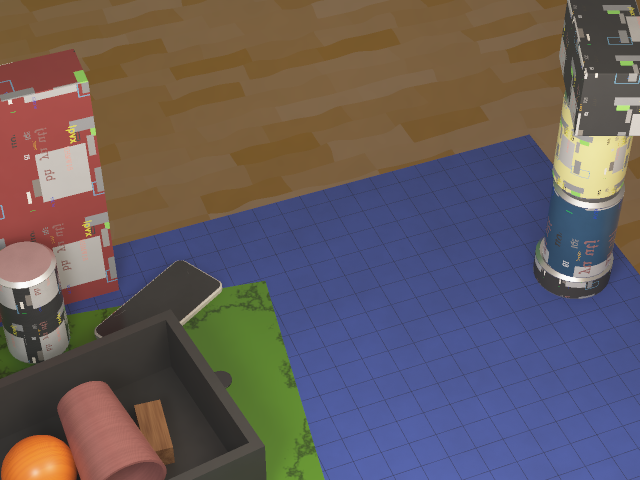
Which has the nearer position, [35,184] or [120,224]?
[35,184]

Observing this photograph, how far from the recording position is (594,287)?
4.959 ft

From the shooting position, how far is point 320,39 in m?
3.207

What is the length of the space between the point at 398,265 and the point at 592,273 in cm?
21.6

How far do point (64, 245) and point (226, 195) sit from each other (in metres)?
1.373

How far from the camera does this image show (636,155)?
291.3cm

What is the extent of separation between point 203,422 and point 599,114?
19.43 inches

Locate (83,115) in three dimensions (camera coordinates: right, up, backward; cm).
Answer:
(-23.1, 12.1, -135.5)

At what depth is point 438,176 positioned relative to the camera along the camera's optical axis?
1669mm

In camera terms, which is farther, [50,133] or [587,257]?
[587,257]

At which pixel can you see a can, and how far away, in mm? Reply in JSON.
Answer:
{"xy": [581, 232], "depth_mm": 1446}

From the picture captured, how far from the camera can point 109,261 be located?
58.97 inches

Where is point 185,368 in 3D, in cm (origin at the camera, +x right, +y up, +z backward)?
(-13.5, -12.9, -140.0)

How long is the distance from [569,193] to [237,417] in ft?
1.355

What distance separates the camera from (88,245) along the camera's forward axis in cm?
147.1

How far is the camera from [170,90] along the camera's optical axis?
3.072 metres

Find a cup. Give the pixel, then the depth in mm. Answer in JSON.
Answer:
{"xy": [106, 436], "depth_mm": 1278}

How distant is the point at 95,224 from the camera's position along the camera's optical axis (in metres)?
1.455

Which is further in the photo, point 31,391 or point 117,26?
point 117,26
